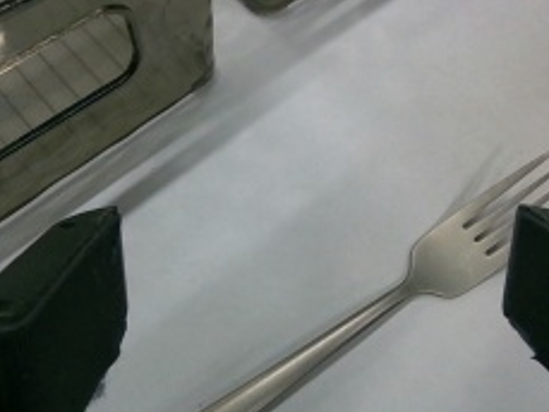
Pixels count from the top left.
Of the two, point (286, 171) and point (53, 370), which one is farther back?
point (286, 171)
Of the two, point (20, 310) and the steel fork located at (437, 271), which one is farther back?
the steel fork located at (437, 271)
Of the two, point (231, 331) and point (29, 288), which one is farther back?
point (231, 331)
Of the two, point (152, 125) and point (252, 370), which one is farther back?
point (152, 125)
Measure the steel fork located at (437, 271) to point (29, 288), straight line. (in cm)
13.8 centimeters
